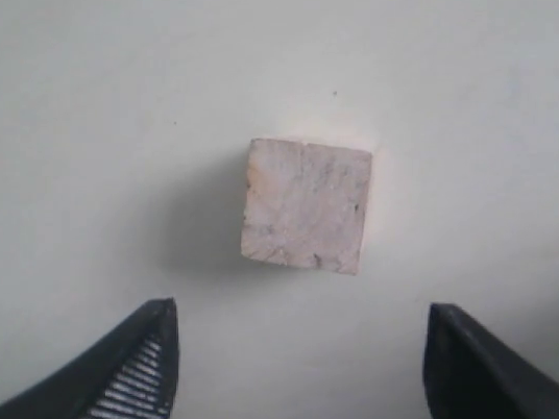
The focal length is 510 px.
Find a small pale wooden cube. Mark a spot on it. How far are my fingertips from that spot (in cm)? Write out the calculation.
Where the fingertips would meet: pixel (308, 339), depth ≈ 12.0 cm
Small pale wooden cube: pixel (307, 200), depth ≈ 15.5 cm
Ahead = object depth − fingertip depth = 15.5 − 12.0 = 3.5 cm
Right of the fingertips ≈ 0.0 cm
Down from the fingertips ≈ -3.3 cm
Straight-line distance = √(ahead² + right² + down²) = √(3.5² + 0.0² + (-3.3)²) = 4.8 cm
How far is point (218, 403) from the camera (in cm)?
21.8
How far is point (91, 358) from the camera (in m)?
0.088
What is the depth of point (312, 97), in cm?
19.2
